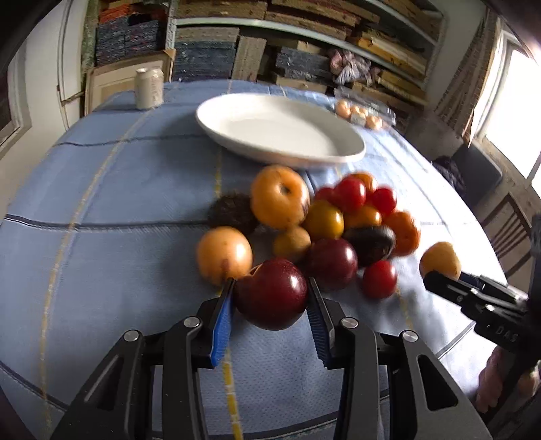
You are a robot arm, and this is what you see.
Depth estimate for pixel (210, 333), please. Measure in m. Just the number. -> 0.070
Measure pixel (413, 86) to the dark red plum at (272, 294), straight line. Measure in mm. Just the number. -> 1870
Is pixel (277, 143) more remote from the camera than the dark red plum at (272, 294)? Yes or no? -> Yes
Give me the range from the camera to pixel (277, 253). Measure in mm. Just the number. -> 155
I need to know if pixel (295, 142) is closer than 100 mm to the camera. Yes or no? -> No
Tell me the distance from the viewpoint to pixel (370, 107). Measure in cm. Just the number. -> 45.9
